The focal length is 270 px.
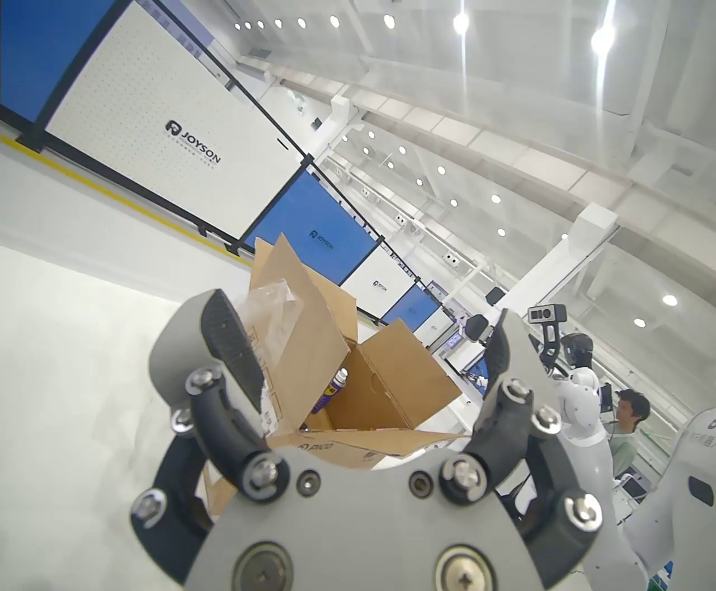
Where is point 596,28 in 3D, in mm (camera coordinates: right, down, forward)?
(4510, -5230, 4442)

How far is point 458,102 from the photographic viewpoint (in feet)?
26.104

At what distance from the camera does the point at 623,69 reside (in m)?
4.721

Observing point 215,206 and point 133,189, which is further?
point 215,206

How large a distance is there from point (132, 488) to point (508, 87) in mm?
9797

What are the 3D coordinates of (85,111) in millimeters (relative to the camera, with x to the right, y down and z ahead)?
(-1727, -1133, 1476)

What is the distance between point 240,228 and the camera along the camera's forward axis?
97.73 inches

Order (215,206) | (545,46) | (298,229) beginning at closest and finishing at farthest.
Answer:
1. (215,206)
2. (298,229)
3. (545,46)

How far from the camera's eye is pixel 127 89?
1517 mm

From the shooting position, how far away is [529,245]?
848.9 cm

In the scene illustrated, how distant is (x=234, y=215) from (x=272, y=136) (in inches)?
29.51

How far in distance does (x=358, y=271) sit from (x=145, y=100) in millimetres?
2654

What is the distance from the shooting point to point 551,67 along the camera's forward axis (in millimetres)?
5754

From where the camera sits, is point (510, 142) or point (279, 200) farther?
point (510, 142)

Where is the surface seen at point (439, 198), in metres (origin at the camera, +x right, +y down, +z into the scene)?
(2.721, -3.549, 9.804)

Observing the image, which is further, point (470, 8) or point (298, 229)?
point (470, 8)

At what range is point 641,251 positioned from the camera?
229.93 inches

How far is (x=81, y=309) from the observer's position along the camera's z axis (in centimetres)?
36.1

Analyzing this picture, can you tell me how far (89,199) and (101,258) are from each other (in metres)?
0.570

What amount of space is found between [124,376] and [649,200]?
8.954m

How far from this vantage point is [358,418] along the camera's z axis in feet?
1.817

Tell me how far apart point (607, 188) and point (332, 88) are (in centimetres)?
939.6

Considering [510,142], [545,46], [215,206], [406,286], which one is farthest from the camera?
[510,142]
